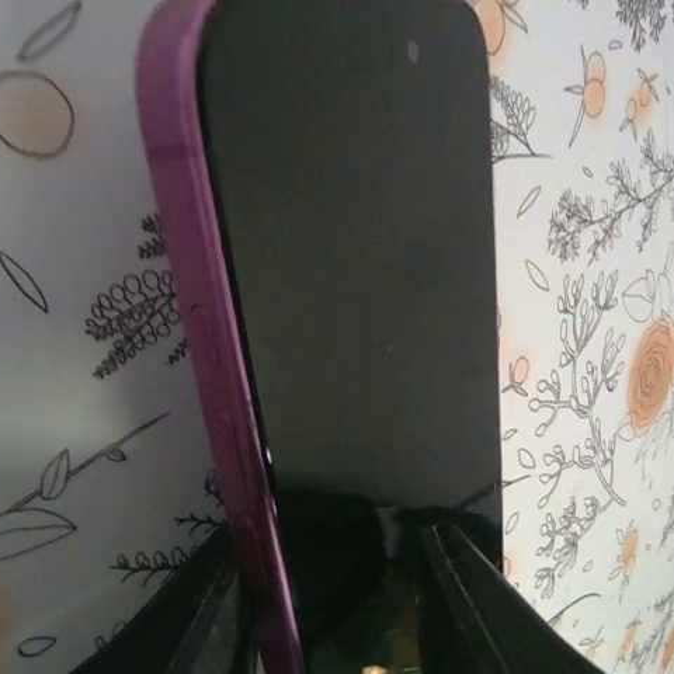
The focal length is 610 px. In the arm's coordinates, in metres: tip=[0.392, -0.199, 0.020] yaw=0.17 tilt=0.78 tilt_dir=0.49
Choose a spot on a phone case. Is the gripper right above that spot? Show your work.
Phone case: pixel (170, 42)
Going straight down, the gripper lands at: (330, 549)
Gap right in the image ≈ -0.021 m
Gap up in the image ≈ 0.073 m
Image right, in the arm's axes = (cos(yaw), sin(yaw)) = (cos(0.17), sin(0.17)) = (0.986, 0.169)
Image up, in the arm's axes = (-sin(yaw), cos(yaw)) = (-0.169, 0.986)
Move = gap right × image right + gap up × image up = -0.021 × (0.986, 0.169) + 0.073 × (-0.169, 0.986) = (-0.033, 0.068) m
Goal = tip + move = (0.392, -0.199) + (-0.033, 0.068) = (0.359, -0.131) m
Length of the move = √((-0.033)² + 0.068²) = 0.076 m
Lined up (within 0.02 m)? 0.076 ≥ 0.02, so no
